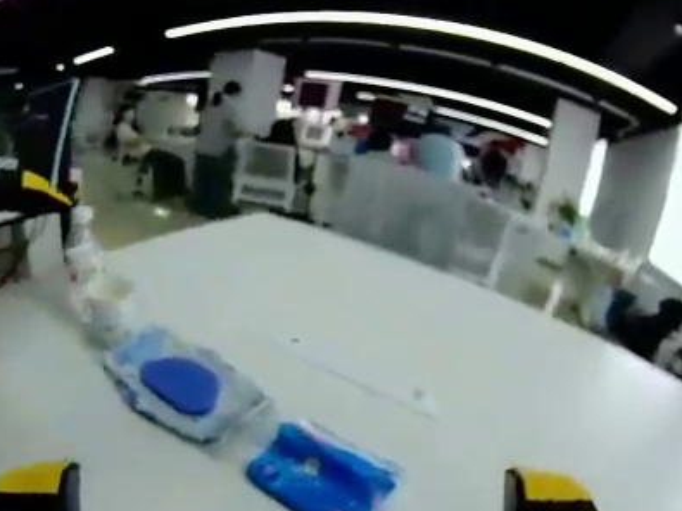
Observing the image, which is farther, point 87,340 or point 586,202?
point 586,202

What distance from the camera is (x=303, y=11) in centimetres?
366.9

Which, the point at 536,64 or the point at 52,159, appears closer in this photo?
the point at 52,159

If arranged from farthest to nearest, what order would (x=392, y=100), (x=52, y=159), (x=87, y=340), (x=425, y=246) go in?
(x=392, y=100)
(x=425, y=246)
(x=52, y=159)
(x=87, y=340)

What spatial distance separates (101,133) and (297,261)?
228.22 inches

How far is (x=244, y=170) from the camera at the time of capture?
2.958 m

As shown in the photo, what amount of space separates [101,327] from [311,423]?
0.998 feet

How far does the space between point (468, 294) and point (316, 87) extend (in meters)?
3.107

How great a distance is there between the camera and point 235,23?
161.64 inches

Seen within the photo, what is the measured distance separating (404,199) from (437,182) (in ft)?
0.442

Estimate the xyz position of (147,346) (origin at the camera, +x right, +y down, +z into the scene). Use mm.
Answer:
(-255, 116, 425)

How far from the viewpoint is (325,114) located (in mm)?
3403

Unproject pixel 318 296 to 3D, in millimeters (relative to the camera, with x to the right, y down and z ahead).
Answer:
(-43, 78, 702)

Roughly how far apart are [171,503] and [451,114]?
620.2 centimetres

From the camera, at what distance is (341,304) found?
0.690 m

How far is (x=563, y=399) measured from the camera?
526 mm

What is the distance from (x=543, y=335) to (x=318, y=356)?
1.862 ft

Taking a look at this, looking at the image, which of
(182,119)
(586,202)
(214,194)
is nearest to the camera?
(214,194)

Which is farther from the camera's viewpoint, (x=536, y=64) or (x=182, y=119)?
(x=182, y=119)

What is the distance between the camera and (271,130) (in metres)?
3.041

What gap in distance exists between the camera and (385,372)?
512 mm

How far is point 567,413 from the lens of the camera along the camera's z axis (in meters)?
0.489

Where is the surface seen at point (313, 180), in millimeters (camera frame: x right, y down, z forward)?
(-269, -779, 3729)
